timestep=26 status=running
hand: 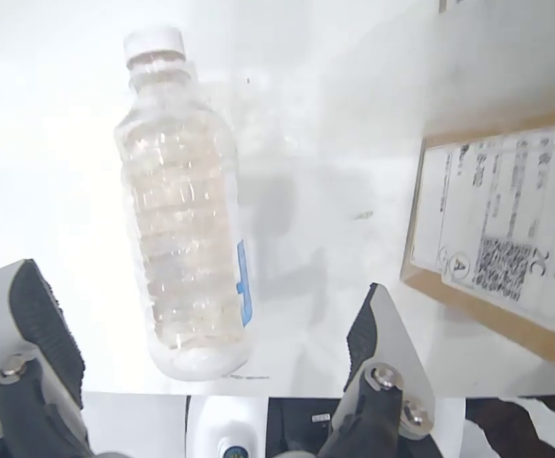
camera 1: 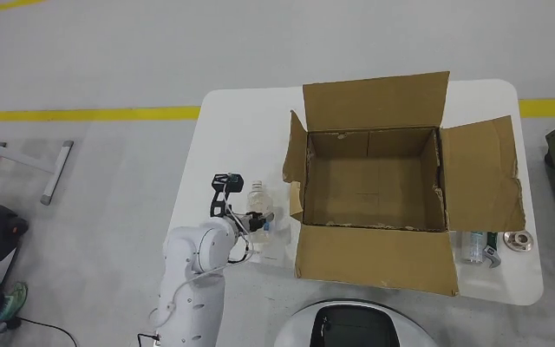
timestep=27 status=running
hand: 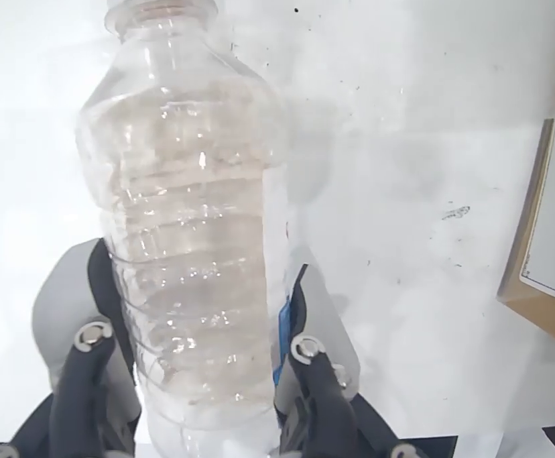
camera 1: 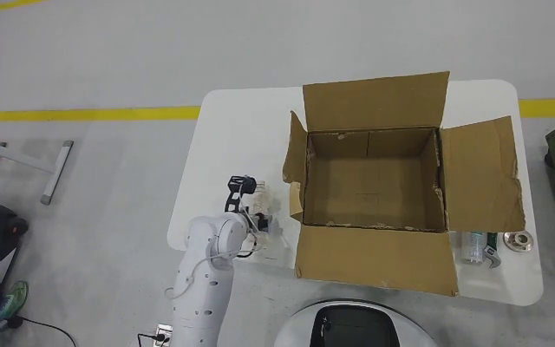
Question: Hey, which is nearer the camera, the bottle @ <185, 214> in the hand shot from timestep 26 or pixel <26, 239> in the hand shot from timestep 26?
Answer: bottle @ <185, 214> in the hand shot from timestep 26

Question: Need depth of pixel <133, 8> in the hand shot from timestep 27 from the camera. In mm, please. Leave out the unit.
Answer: 81

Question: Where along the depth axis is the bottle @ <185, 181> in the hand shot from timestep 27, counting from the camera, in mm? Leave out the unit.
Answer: 82

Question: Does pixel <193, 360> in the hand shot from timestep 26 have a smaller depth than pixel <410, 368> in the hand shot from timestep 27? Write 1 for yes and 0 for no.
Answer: 1

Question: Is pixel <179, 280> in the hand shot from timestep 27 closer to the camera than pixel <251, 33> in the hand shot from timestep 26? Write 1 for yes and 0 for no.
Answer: 1

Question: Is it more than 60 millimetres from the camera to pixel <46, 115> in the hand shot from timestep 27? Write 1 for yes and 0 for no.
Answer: 1

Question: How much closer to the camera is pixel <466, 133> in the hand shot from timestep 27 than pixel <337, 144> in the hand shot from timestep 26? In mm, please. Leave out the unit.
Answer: 69

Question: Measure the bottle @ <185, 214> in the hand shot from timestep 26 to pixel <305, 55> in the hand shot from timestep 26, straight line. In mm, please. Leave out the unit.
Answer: 129

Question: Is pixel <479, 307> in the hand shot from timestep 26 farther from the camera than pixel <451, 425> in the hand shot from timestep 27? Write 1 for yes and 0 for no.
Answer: 0

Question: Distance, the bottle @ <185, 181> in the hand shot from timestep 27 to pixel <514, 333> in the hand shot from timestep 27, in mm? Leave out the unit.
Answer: 207

